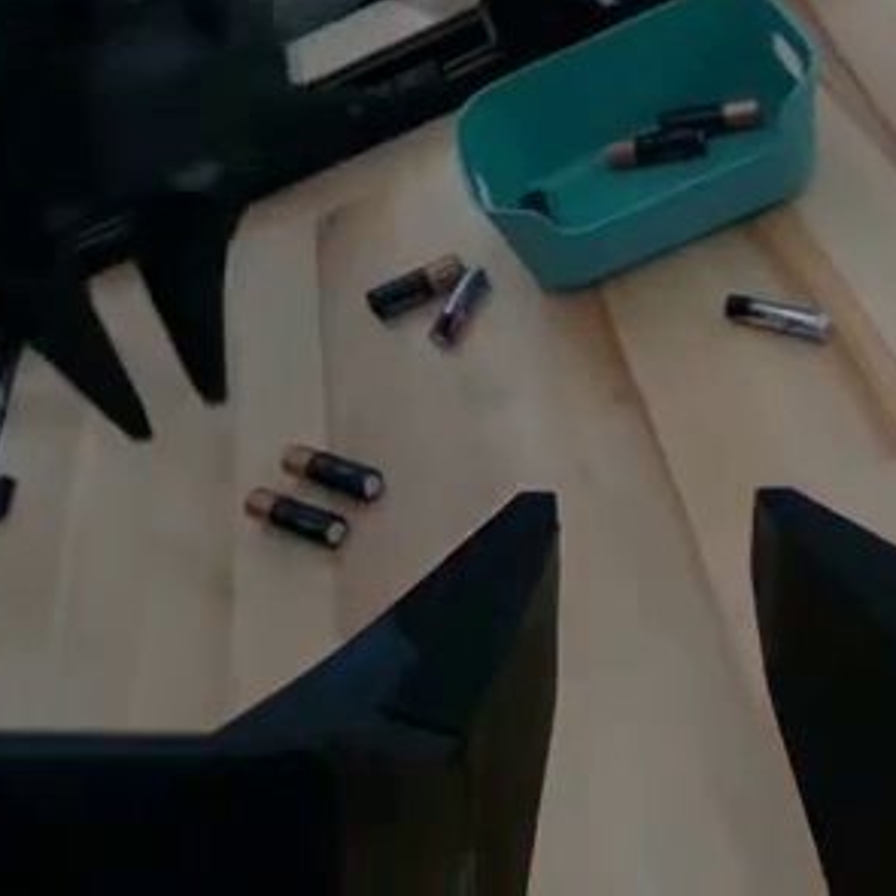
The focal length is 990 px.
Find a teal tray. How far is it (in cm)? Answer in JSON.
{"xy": [718, 47], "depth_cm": 46.7}
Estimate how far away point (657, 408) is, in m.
0.386
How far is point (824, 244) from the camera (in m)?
0.410
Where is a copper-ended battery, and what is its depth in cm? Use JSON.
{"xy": [414, 287], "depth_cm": 47.4}
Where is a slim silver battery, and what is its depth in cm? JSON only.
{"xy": [794, 320], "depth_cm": 38.1}
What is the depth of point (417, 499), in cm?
39.8
